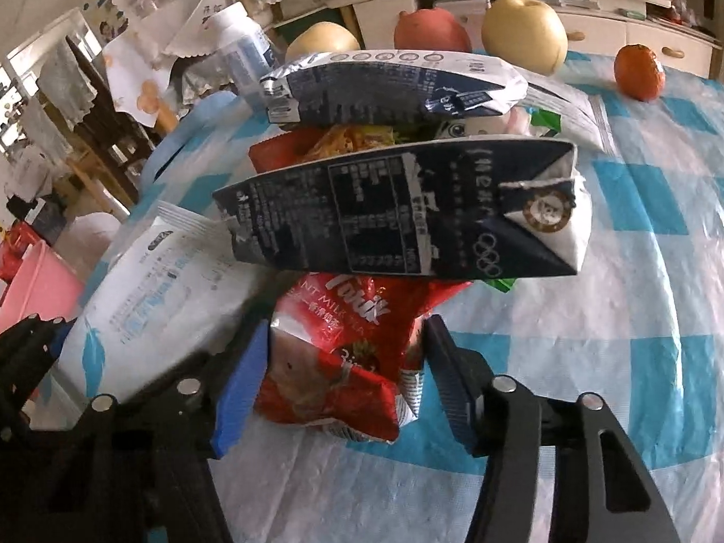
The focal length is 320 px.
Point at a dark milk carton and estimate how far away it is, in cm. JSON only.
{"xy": [400, 211], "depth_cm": 8.3}
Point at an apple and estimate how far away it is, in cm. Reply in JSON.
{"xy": [430, 31], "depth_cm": 22.2}
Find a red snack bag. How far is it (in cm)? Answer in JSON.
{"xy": [343, 356], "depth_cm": 10.5}
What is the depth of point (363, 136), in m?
0.164
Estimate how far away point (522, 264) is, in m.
0.068
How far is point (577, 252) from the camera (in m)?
0.061
